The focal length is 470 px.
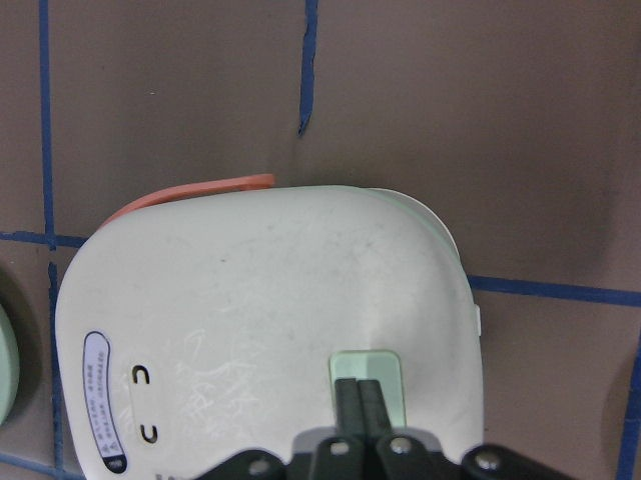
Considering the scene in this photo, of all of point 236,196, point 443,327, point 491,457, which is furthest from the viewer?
point 236,196

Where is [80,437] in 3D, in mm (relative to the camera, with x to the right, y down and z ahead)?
(-109, 89, 209)

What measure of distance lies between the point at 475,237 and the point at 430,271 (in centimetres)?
17.8

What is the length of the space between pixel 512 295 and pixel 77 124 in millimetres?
386

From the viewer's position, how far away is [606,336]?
0.316 meters

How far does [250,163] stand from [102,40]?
0.558 feet

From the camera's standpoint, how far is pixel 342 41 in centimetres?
34.0

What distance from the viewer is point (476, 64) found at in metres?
0.317

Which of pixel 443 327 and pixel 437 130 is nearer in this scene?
pixel 443 327

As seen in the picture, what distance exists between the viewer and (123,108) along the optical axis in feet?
1.298

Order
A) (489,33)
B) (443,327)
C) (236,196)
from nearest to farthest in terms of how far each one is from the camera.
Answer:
(443,327)
(236,196)
(489,33)

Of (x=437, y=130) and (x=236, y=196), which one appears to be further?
(x=437, y=130)

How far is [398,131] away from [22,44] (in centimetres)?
34.8

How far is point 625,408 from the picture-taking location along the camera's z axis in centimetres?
31.8

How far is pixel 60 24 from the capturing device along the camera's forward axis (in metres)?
0.403

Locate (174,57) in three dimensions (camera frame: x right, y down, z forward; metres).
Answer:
(-0.120, -0.148, 0.377)

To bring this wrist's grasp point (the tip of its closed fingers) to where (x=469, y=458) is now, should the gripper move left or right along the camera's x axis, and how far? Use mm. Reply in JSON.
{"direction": "right", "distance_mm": 22}

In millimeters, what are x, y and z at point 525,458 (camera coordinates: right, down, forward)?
(47, 51, 108)

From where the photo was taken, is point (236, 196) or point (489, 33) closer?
point (236, 196)

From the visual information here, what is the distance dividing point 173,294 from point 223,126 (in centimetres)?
22.0

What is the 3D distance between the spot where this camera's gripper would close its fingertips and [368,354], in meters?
0.019

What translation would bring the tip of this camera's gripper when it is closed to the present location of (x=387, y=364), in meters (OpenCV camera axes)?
(0.011, -0.013, 0.006)

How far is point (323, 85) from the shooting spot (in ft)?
1.140

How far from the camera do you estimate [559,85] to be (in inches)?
12.01

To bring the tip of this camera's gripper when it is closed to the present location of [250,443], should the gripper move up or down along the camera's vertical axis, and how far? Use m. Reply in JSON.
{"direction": "down", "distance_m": 0.022}

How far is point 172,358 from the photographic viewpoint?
18.7cm

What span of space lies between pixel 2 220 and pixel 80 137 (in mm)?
124
